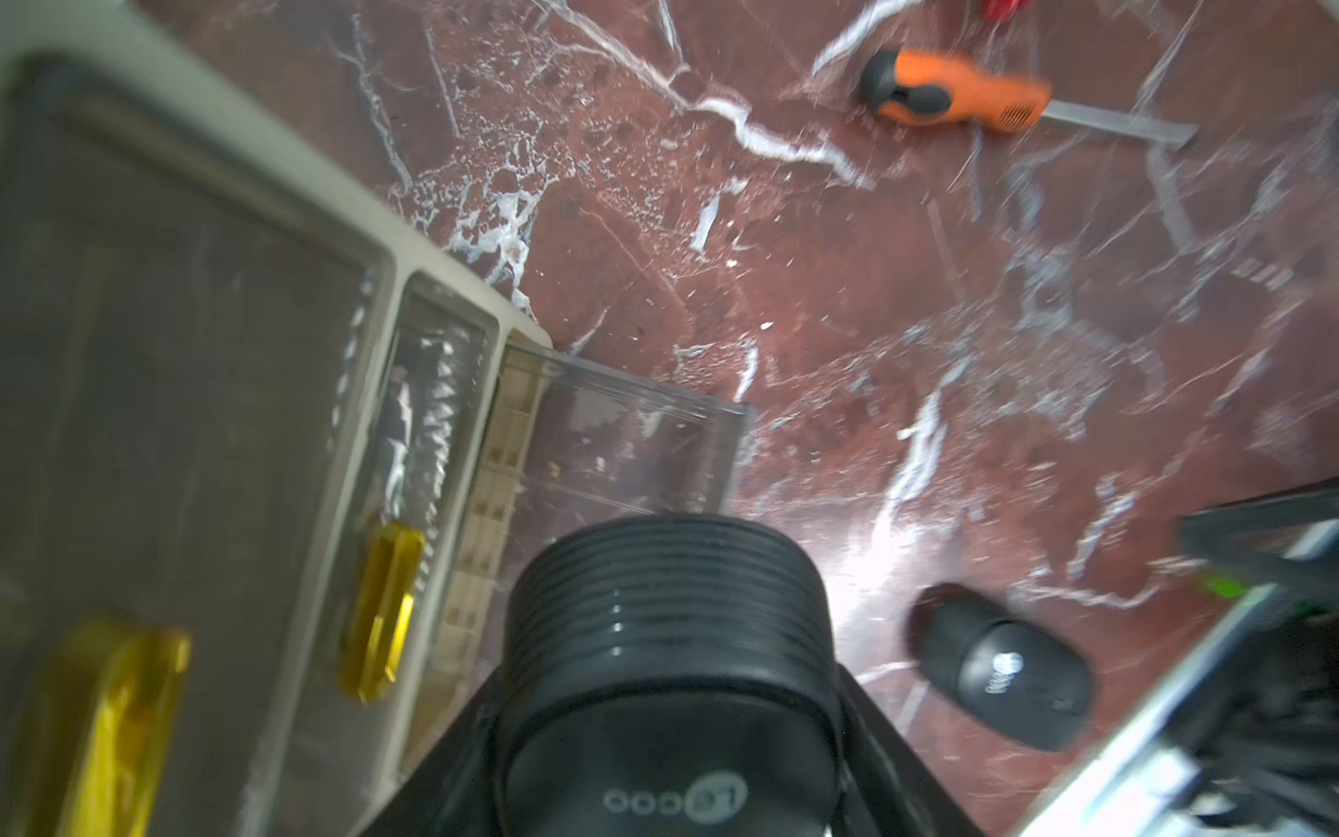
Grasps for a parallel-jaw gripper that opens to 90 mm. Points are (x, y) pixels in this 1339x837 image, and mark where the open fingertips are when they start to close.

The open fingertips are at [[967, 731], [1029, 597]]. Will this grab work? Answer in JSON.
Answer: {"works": true}

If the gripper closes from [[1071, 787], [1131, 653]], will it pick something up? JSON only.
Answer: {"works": false, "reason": "misses"}

